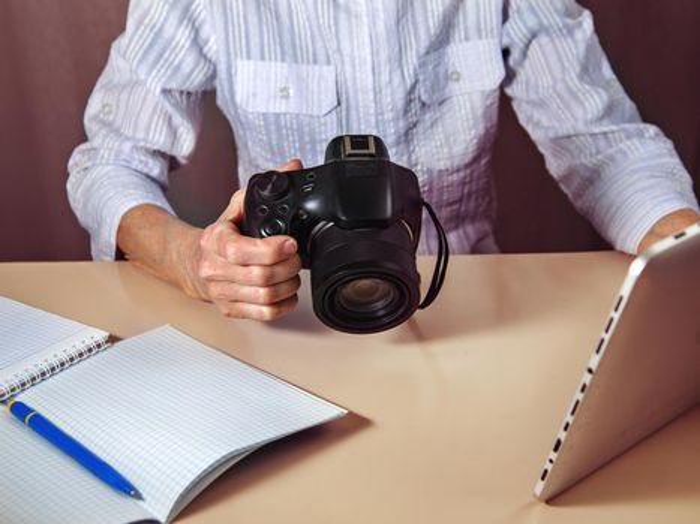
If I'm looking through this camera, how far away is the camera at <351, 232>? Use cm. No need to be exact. 97 cm
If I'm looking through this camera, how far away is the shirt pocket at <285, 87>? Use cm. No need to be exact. 138 cm
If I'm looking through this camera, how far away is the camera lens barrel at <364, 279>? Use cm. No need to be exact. 97 cm
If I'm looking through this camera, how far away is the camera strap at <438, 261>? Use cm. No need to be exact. 109 cm
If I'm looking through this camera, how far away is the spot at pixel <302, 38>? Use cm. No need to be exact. 136 cm
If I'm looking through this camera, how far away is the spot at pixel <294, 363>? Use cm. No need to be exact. 102 cm
